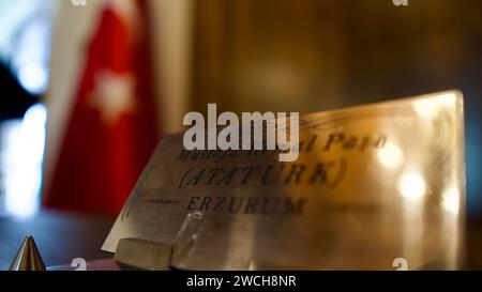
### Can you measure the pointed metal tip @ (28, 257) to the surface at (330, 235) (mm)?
It's about 151 millimeters.

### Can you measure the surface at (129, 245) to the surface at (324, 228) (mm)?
It's about 97 millimeters.

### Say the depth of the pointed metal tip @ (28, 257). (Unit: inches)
Around 11.8 inches.

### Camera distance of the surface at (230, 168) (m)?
Roughly 0.289 meters.

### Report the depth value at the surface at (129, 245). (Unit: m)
0.295 meters.

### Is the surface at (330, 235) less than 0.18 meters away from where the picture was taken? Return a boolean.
False

